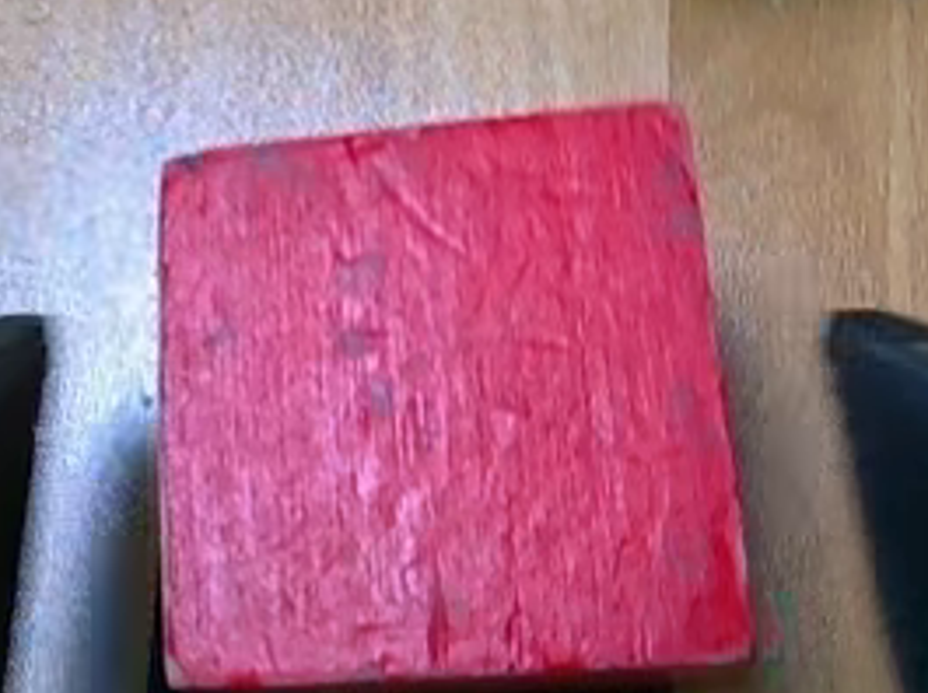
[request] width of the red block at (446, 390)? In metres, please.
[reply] 0.041 metres
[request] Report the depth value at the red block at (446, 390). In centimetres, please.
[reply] 10.0 centimetres
